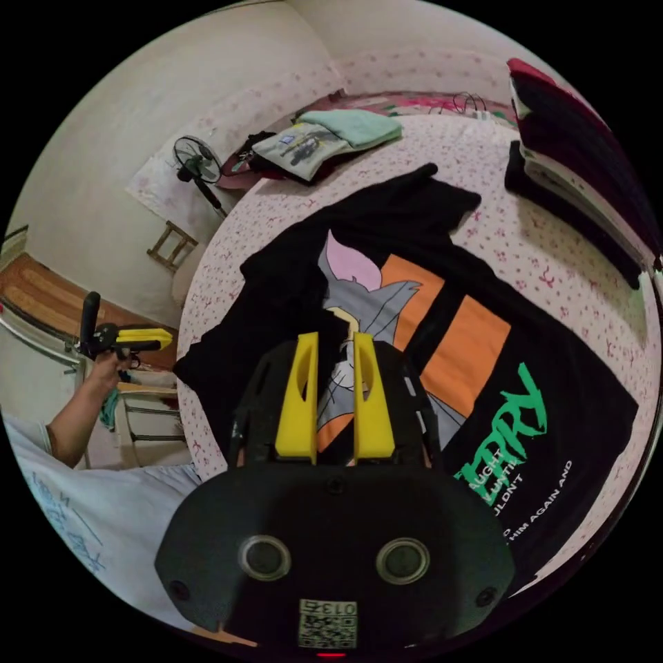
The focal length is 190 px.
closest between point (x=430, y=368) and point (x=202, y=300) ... point (x=430, y=368)
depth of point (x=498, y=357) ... 15.2 centimetres
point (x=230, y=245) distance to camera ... 41.6 centimetres
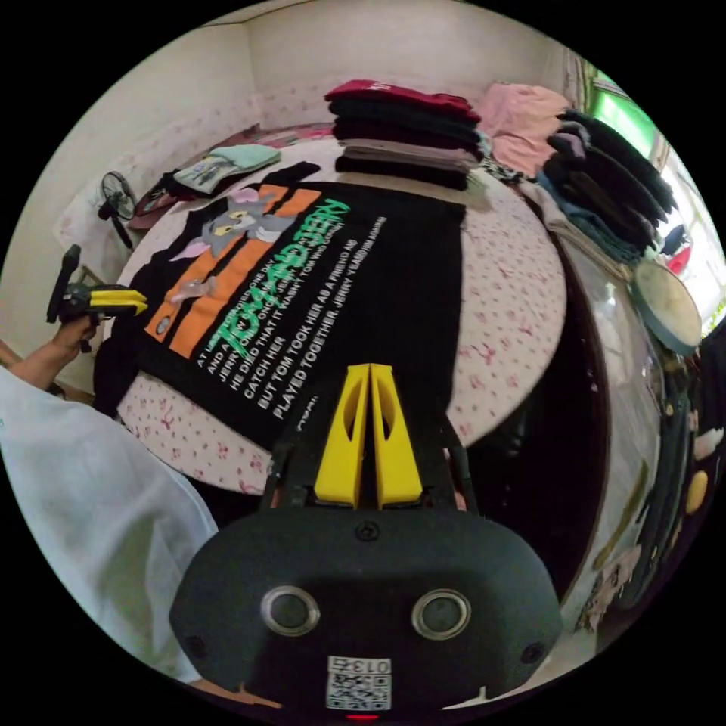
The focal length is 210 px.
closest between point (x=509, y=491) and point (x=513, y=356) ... point (x=509, y=491)
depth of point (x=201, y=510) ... 17.6 centimetres
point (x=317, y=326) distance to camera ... 25.7 centimetres
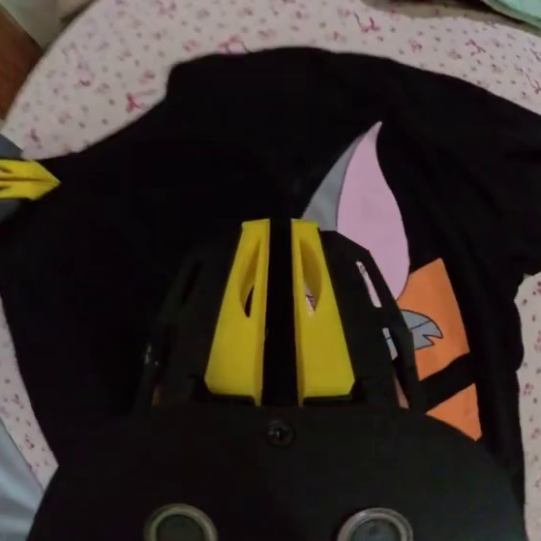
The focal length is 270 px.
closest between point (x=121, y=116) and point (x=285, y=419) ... point (x=285, y=419)
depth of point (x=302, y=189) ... 17.6 centimetres
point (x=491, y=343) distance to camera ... 16.6 centimetres
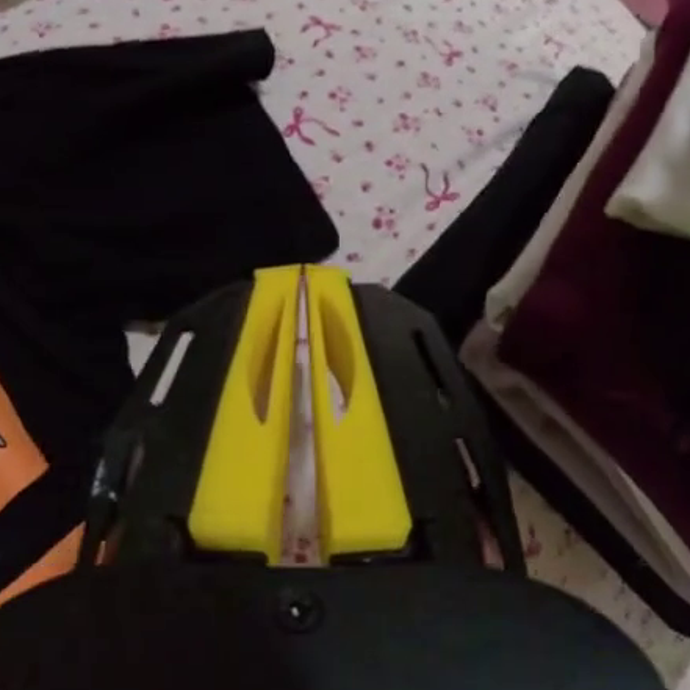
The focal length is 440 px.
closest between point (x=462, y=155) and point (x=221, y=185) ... point (x=221, y=185)
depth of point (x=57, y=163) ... 17.7 centimetres
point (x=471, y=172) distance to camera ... 25.1 centimetres
